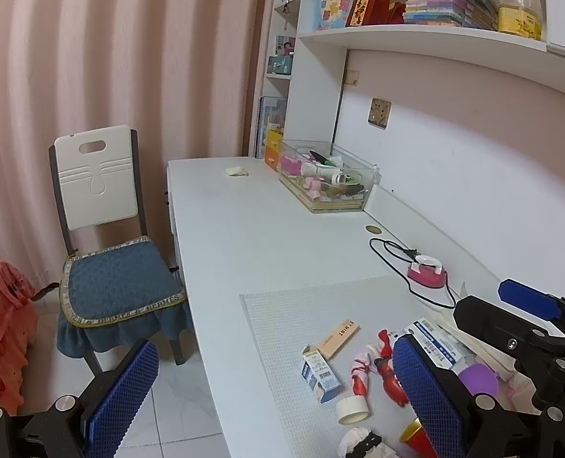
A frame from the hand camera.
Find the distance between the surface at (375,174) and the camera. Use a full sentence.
The range from the camera to the surface at (375,174) is 86.3 cm.
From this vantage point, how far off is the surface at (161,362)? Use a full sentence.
From the lens, the surface at (161,362) is about 108.0 cm away.
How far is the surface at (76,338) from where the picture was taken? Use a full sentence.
Looking through the camera, the surface at (76,338) is about 71.6 cm away.
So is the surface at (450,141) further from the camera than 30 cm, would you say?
Yes.
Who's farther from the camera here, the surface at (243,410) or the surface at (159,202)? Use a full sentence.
Of the two, the surface at (243,410) and the surface at (159,202), the farther is the surface at (159,202).
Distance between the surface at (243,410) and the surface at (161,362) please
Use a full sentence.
The segment joining the surface at (243,410) and the surface at (161,362) has a length of 95.3 cm.
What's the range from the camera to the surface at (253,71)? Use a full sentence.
The surface at (253,71) has a depth from the camera of 116.4 cm.
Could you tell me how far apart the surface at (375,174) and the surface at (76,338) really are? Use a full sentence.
The straight-line distance between the surface at (375,174) and the surface at (76,338) is 107.6 cm.
